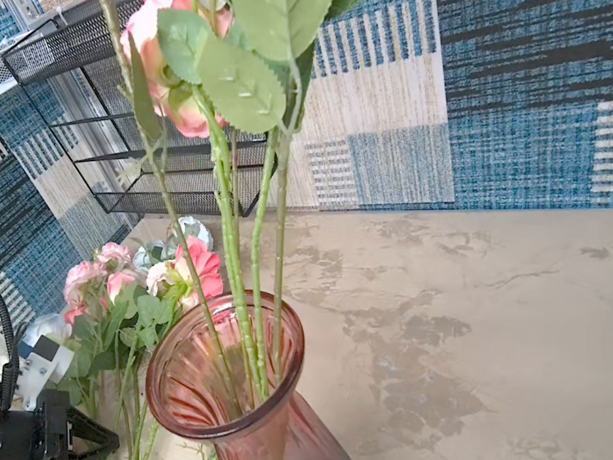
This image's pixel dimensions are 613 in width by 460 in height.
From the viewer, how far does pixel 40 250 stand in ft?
2.441

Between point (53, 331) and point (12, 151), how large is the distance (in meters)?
0.329

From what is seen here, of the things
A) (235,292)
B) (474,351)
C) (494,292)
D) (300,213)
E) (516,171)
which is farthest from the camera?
(300,213)

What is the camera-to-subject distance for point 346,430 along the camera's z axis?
43.6 centimetres

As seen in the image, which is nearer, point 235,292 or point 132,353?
point 235,292

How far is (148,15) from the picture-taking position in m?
0.227

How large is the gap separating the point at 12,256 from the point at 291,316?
677 millimetres

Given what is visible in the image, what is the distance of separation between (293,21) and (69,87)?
0.733 meters

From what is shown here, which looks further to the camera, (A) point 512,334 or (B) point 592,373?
(A) point 512,334

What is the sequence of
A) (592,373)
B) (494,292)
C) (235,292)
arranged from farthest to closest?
(494,292) > (592,373) > (235,292)

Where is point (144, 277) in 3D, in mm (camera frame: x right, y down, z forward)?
(-250, 69, 641)

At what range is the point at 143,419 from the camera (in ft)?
1.591

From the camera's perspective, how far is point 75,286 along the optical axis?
1.992 feet

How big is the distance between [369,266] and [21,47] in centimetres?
59.7

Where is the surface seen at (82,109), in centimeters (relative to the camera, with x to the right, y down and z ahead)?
(-42.7, -21.8, 77.9)

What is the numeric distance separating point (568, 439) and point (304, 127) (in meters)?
0.465

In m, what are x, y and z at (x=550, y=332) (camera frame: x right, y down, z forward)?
(0.219, 0.092, 0.474)

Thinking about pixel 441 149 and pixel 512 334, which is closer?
pixel 512 334

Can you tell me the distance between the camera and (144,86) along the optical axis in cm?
23.4

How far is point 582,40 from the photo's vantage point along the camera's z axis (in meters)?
0.527

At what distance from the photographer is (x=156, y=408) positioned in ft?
0.756

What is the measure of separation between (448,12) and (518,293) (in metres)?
0.294

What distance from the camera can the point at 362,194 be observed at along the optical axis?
2.355 feet
